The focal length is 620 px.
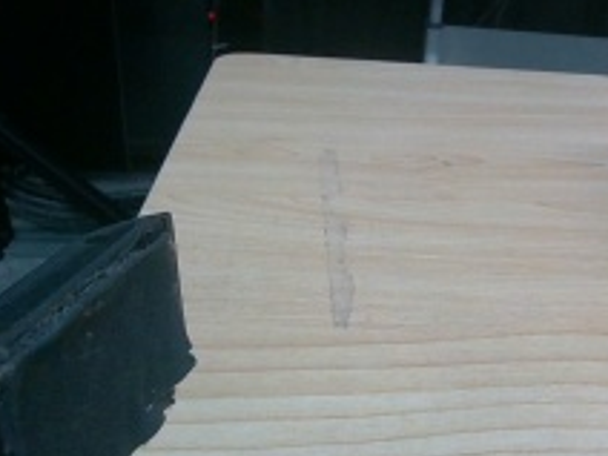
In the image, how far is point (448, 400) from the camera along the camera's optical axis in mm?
186

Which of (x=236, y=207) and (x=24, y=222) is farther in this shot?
(x=24, y=222)

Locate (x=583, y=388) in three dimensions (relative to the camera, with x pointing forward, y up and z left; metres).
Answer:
(0.188, -0.052, -0.089)

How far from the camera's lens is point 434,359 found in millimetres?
201

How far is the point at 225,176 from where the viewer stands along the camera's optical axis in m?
0.310

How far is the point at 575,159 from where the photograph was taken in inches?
13.28

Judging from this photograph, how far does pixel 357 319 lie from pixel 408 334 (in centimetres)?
1.9

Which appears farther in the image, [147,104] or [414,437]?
[147,104]

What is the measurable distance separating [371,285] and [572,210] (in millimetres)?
118

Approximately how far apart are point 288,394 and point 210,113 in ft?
0.739

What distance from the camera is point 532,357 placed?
0.201 meters

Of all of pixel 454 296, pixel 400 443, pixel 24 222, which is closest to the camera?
pixel 400 443

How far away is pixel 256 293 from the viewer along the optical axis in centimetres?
23.2

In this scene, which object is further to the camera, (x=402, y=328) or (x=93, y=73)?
(x=93, y=73)

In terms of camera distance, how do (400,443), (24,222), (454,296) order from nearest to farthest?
(400,443), (454,296), (24,222)

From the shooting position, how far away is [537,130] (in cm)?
37.2

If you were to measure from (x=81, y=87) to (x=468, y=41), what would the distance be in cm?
76.7

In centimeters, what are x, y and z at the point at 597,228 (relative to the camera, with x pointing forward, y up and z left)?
(27.2, 0.0, -13.7)

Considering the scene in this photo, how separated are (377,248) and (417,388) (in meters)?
0.080

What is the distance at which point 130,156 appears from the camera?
4.565 feet

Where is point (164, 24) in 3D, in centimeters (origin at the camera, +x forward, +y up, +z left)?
(124.3, 38.8, 25.7)

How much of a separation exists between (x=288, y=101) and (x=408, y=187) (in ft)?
0.411

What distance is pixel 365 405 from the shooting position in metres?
0.185
